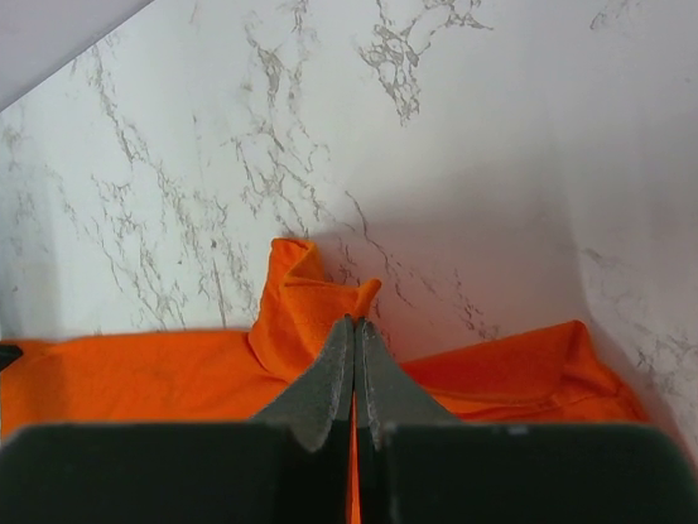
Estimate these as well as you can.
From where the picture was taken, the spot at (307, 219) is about 27.5 cm away.
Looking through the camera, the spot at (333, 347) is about 11.8 cm away.
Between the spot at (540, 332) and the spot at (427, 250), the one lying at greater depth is the spot at (427, 250).
